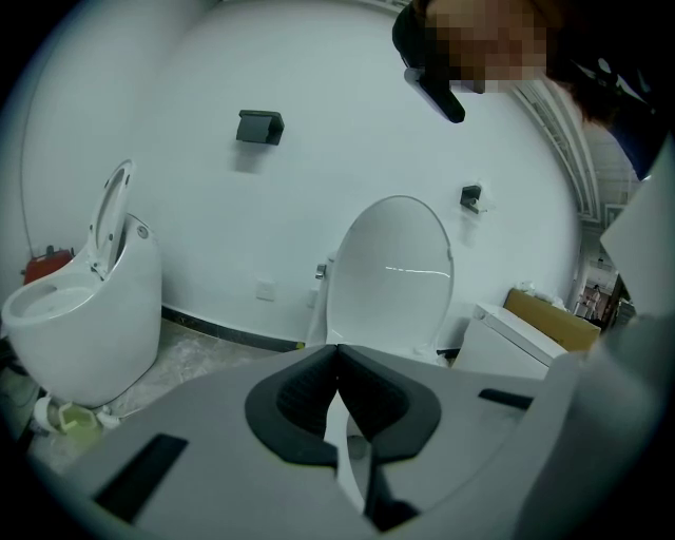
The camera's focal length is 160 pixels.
what is distance between pixel (x=362, y=340) and pixel (x=283, y=191)
Report lengths in centimeters. No need to be exact. Digits only.
68
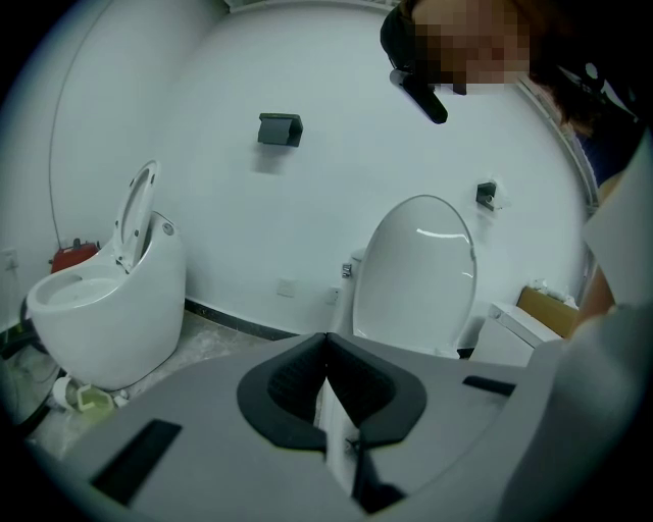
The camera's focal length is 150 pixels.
what is distance between pixel (x=348, y=328) and pixel (x=244, y=206)
Report lengths in centimeters. No need to be exact. Digits only.
73
